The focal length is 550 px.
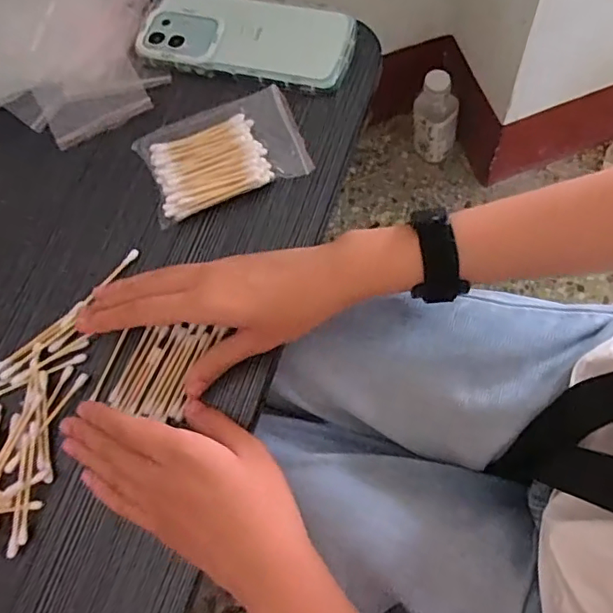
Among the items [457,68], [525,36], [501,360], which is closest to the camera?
[501,360]

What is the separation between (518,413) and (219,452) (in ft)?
0.661

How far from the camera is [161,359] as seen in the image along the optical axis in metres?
0.381

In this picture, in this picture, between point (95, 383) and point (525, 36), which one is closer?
point (95, 383)

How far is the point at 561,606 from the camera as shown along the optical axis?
317 mm

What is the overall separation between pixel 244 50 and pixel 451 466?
0.363 meters

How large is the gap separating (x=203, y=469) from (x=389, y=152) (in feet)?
2.545

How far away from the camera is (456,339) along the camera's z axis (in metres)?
0.386

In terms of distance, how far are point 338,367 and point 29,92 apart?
1.044 feet

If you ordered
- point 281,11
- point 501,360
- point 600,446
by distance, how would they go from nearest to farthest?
point 600,446
point 501,360
point 281,11

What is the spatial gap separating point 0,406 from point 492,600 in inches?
13.31

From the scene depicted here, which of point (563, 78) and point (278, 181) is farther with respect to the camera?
point (563, 78)

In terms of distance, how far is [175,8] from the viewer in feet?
1.518

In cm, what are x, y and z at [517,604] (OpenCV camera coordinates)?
(13.6, 19.1, 34.3)

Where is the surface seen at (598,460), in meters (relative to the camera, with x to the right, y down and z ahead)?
(0.177, 0.094, 0.314)

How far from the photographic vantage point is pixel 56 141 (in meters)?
0.451

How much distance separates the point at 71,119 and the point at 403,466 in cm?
36.6

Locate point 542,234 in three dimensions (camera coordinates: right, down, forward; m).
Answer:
(0.143, -0.043, 0.316)

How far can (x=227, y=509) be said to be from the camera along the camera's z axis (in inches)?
11.81

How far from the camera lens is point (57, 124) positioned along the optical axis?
0.453m

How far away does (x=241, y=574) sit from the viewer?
0.289m

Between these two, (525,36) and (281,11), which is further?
(525,36)

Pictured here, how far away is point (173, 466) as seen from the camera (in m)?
0.312
